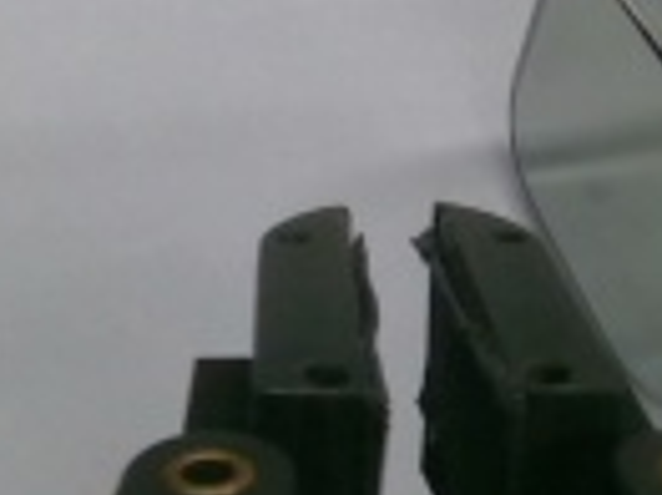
Prompt: Which object has the greater depth, pixel x=204, y=68 or pixel x=78, y=436?
A) pixel x=78, y=436
B) pixel x=204, y=68
Response: B

Prompt: Which object has the greater depth, pixel x=174, y=406 or pixel x=305, y=32?
A) pixel x=305, y=32
B) pixel x=174, y=406
Response: A

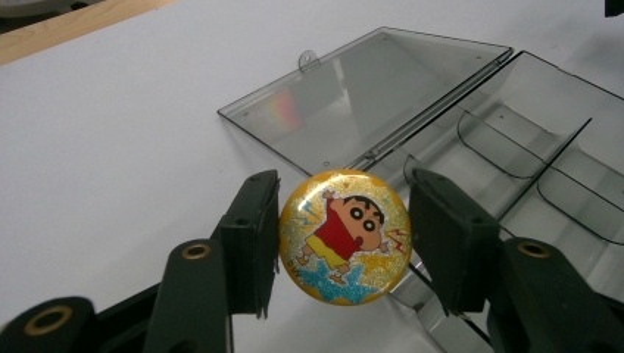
Prompt: Which object has the greater depth, pixel x=380, y=119 or the glittery gold round badge near x=345, y=237?
A) pixel x=380, y=119
B) the glittery gold round badge near x=345, y=237
Response: A

Prompt: Which object has the greater depth, pixel x=293, y=100 or pixel x=415, y=294?
A) pixel x=415, y=294
B) pixel x=293, y=100
Response: B

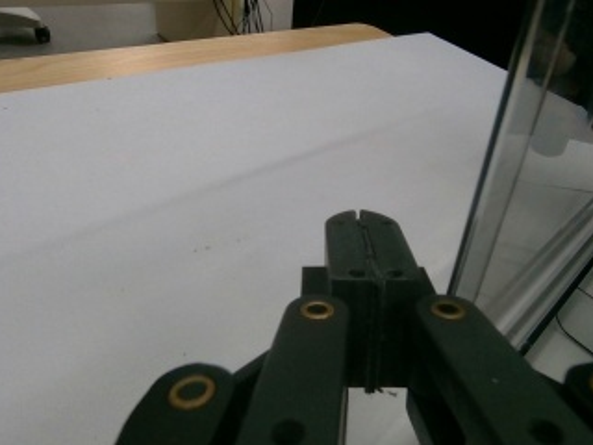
Prompt: Which object has the greater depth, pixel x=232, y=19 or pixel x=351, y=102?
A) pixel x=232, y=19
B) pixel x=351, y=102
Response: A

Prompt: Which object has the greater depth, pixel x=353, y=191 or pixel x=138, y=254?
A) pixel x=138, y=254
B) pixel x=353, y=191
Response: B

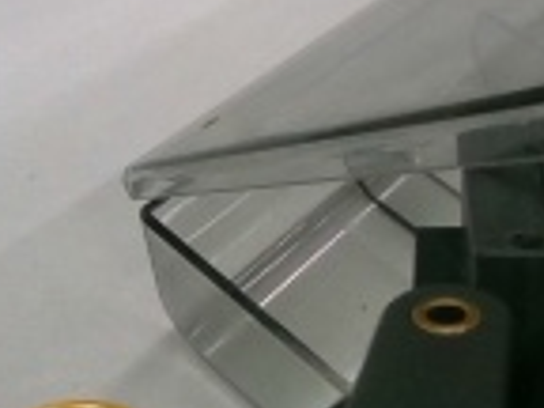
Prompt: Which object has the greater depth, pixel x=266, y=32 or pixel x=28, y=266?
A) pixel x=28, y=266
B) pixel x=266, y=32
Response: B

Prompt: Which object has the greater depth, pixel x=160, y=379 or pixel x=66, y=81?
A) pixel x=66, y=81
B) pixel x=160, y=379
Response: A

